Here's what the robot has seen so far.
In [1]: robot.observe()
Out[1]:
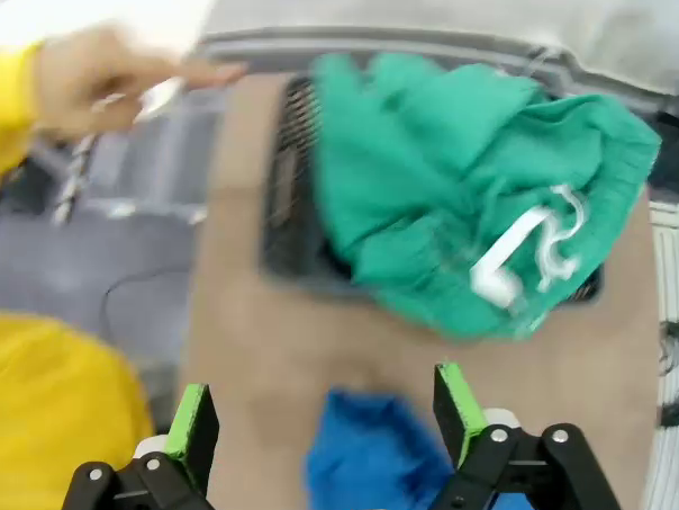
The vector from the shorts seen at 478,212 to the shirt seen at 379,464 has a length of 23.8 cm.
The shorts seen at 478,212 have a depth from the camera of 27.6 cm.
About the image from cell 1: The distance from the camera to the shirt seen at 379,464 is 33.8 cm.
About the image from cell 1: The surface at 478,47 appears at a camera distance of 153.7 cm.
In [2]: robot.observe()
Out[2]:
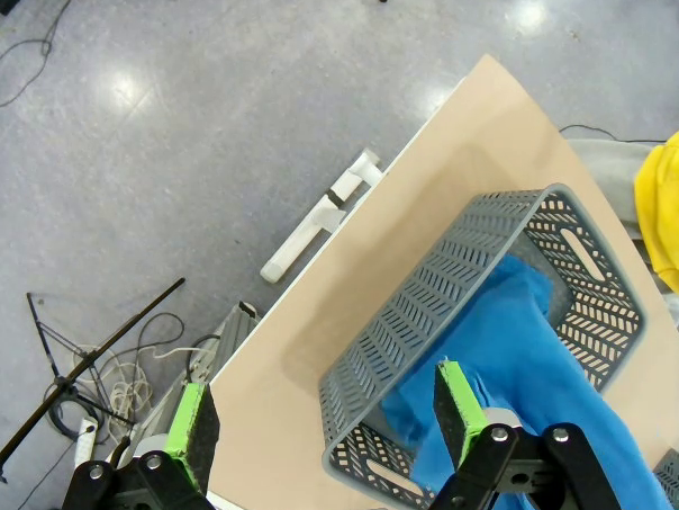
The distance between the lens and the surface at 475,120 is 40.1 cm.
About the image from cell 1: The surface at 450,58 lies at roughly 156.3 cm from the camera.
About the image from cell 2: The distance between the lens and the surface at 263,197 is 122.4 cm.
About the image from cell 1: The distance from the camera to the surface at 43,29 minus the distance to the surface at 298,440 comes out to 27.9 cm.
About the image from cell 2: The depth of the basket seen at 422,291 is 35.9 cm.
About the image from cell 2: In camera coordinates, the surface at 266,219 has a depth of 123.7 cm.
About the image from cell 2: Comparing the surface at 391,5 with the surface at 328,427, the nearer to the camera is the surface at 328,427.
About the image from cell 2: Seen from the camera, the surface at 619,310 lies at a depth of 37.5 cm.
